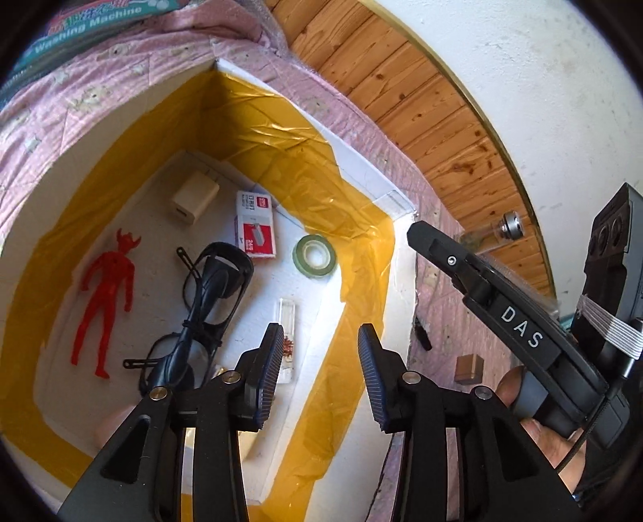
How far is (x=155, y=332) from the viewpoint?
0.537 feet

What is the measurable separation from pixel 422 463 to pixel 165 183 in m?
0.261

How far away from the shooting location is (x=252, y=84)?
146 mm

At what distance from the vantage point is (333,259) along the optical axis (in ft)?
0.934

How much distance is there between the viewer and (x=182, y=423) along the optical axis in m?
0.062

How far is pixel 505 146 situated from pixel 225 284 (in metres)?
0.640

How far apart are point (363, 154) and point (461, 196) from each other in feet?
1.115

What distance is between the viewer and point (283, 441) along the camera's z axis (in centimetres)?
18.9

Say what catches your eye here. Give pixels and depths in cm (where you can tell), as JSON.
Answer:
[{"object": "staple box", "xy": [255, 235], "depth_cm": 22.9}, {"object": "clear lighter", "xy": [286, 341]}, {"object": "white box", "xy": [374, 177], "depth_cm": 19.8}, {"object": "small brown block", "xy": [468, 368], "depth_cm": 38.0}, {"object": "white charger", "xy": [195, 197], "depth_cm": 19.7}, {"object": "green tape roll", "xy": [314, 256], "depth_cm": 28.0}]

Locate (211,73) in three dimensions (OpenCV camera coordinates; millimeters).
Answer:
(-83, -150, 136)

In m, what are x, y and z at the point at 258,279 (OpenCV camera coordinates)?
(-0.058, 0.013, 0.235)

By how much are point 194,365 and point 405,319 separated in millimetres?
164

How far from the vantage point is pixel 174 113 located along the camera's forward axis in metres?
0.140

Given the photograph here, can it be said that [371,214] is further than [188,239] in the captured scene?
Yes

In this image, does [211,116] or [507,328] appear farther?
[211,116]

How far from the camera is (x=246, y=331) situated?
212 millimetres

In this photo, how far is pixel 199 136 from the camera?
19.8 centimetres

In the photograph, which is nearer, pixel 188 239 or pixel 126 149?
pixel 126 149
